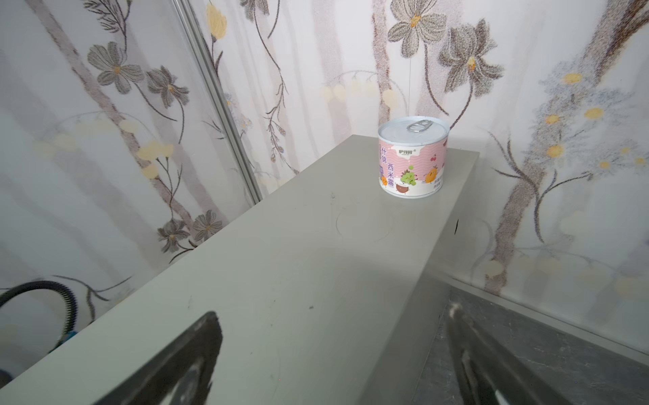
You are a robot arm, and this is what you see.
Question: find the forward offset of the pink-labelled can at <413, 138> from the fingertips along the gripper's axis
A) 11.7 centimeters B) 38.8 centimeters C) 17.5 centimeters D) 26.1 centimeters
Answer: C

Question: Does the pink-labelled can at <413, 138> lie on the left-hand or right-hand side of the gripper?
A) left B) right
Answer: B

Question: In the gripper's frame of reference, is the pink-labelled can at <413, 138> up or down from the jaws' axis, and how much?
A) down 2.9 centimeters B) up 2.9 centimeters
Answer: B

